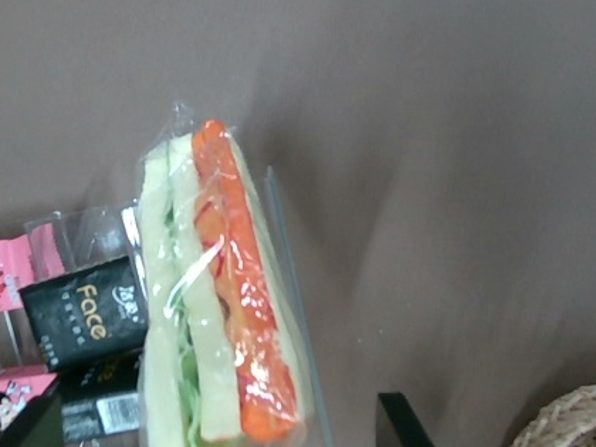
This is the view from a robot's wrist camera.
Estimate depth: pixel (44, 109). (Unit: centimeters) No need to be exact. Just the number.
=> 41
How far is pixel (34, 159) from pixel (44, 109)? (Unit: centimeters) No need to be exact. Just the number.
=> 4
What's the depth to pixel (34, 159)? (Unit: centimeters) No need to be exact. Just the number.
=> 41
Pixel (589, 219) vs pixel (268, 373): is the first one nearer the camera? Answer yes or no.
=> No.
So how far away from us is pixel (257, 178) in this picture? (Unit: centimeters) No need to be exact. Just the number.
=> 42
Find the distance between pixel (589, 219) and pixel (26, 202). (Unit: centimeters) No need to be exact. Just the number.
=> 43
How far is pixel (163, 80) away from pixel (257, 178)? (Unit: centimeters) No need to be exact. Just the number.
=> 10
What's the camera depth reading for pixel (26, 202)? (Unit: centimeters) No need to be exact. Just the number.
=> 42
